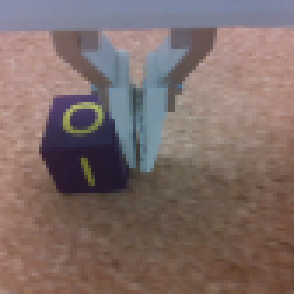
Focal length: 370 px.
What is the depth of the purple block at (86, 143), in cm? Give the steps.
Real size ~ 3.4 cm
Edges: (43, 143), (117, 143)
Size in pixels = 117 - 43 = 74 px
Depth = focal length * real size / size in pixels = 370 * 3.4 / 74 = 17.0 cm
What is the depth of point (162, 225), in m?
0.165
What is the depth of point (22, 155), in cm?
19.9
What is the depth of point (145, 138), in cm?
17.2
